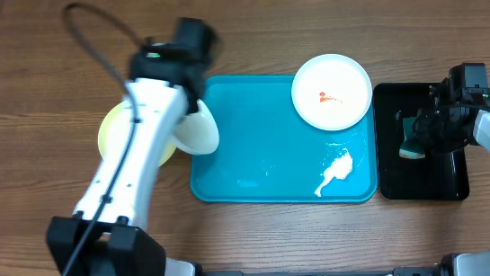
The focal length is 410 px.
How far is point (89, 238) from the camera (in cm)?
46.2
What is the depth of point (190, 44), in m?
0.584
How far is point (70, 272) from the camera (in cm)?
42.9
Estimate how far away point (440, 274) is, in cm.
70.2
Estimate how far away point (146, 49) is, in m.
0.523
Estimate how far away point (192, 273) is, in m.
0.677
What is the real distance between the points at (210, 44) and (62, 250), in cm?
34.2
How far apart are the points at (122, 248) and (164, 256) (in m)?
0.095
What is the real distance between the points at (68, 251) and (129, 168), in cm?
9.8
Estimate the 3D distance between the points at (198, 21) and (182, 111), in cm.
15.2
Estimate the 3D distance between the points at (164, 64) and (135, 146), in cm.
11.4
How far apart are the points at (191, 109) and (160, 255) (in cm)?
28.9
